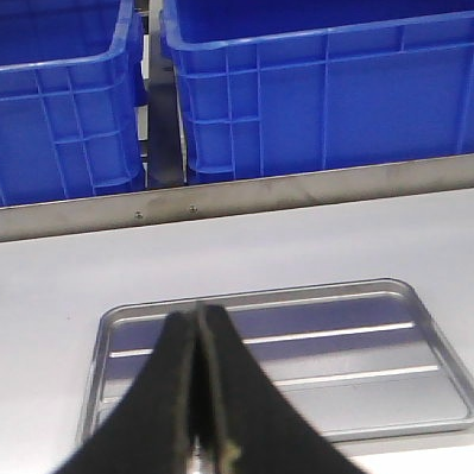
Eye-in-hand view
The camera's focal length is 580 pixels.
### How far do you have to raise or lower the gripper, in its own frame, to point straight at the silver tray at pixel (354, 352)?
It's 17 cm down in the gripper's frame.

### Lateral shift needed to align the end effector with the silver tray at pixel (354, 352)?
Best guess: 11 cm right.

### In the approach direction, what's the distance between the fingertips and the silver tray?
Looks like 24 cm.

